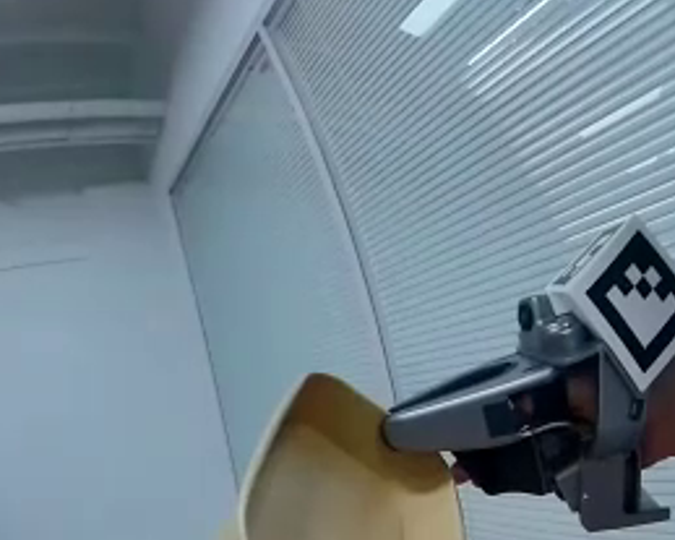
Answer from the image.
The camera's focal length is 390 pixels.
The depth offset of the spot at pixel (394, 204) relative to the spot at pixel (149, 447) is -0.61 metres.
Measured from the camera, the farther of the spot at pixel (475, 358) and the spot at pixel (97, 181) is the spot at pixel (97, 181).
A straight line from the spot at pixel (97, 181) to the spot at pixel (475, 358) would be 2.27 metres long.
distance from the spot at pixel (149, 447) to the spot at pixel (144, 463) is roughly 0.09 metres
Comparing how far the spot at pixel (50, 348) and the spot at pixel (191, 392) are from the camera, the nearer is the spot at pixel (50, 348).
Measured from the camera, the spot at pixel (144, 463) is 1.70 metres away.
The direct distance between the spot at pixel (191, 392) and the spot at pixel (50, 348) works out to 0.82 metres.
